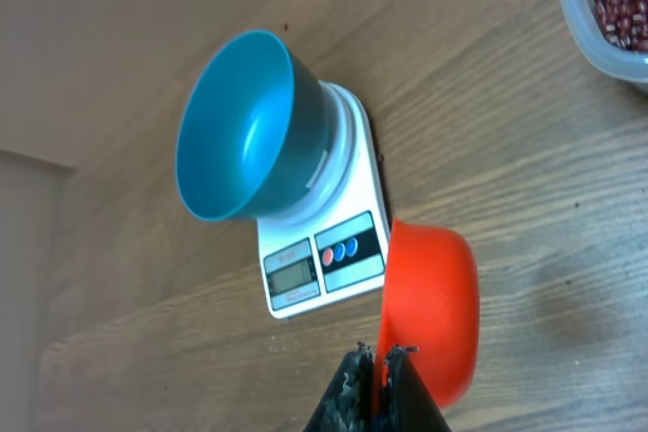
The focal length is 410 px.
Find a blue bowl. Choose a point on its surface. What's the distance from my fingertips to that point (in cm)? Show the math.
Where the fingertips would meet: pixel (386, 373), depth: about 9.5 cm
Blue bowl: pixel (255, 121), depth: about 41.6 cm
Forward = object depth - fingertip depth = 41.6 - 9.5 = 32.1 cm
Right of the fingertips: about -13.4 cm
Down from the fingertips: about -14.0 cm
Straight-line distance = sqrt(forward^2 + right^2 + down^2) = sqrt(32.1^2 + (-13.4)^2 + (-14.0)^2) = 37.5 cm
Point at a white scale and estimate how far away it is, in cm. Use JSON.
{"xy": [324, 237], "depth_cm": 36.7}
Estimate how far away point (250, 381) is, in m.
0.421
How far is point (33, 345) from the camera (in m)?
0.800
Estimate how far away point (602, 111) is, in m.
0.268
